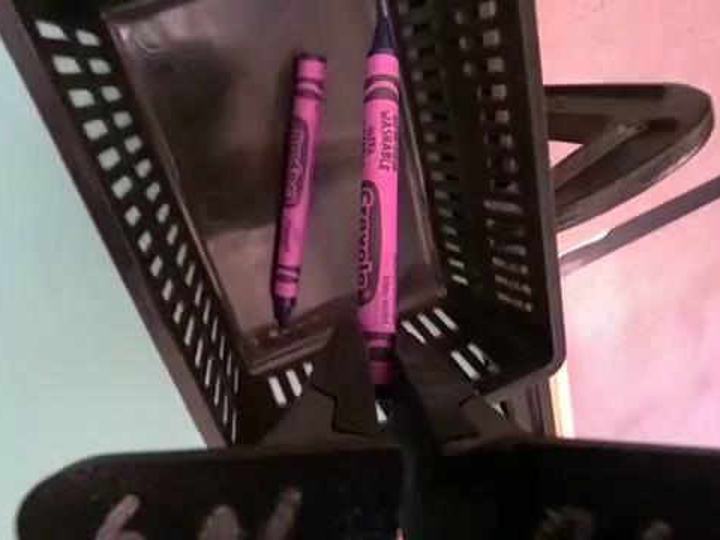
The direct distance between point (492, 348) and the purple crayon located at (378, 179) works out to 7.7 cm.
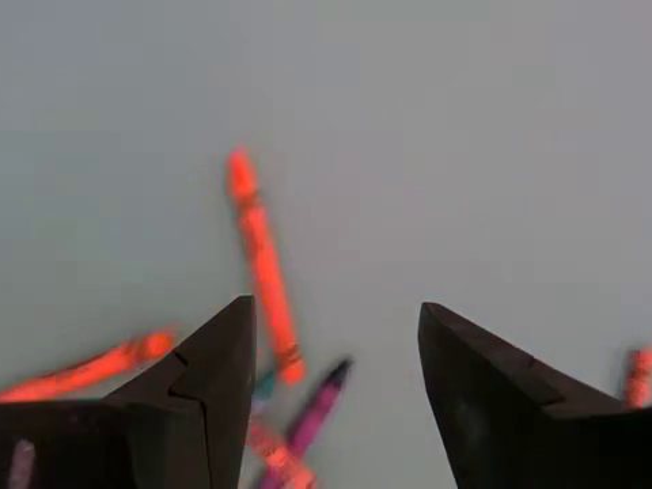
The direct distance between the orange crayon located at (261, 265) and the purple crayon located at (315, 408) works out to 5.9 cm.
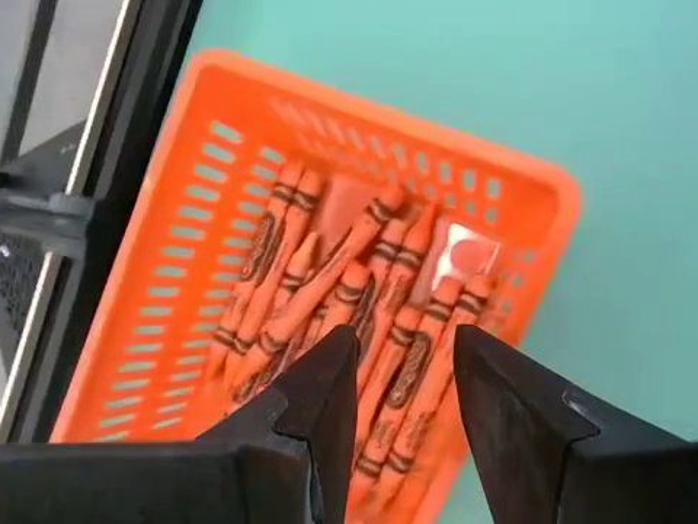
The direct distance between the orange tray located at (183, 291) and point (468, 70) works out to 12.4 cm.
